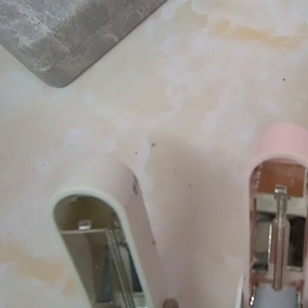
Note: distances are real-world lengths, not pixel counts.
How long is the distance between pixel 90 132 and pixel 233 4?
103mm

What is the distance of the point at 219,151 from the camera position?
0.616 feet

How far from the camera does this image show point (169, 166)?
0.192 meters

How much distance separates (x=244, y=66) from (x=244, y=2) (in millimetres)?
43

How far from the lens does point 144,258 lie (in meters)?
0.128

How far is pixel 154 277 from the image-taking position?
0.136 meters

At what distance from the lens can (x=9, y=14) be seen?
210 millimetres

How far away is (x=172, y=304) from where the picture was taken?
147mm

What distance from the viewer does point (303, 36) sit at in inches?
8.01

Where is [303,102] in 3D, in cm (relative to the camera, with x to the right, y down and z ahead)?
(7.4, -2.4, 18.7)

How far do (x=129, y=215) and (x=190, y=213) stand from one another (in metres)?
0.066

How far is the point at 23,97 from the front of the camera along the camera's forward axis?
0.233 metres

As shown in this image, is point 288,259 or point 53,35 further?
point 53,35

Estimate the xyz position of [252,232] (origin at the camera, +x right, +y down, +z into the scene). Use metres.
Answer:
(0.031, 0.023, 0.120)

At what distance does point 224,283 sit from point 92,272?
5.7 centimetres

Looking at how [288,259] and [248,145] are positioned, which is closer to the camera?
[288,259]

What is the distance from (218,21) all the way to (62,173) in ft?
0.362

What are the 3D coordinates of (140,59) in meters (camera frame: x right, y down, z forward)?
(-0.004, -0.048, 0.224)

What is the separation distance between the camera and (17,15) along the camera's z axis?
20.9 centimetres
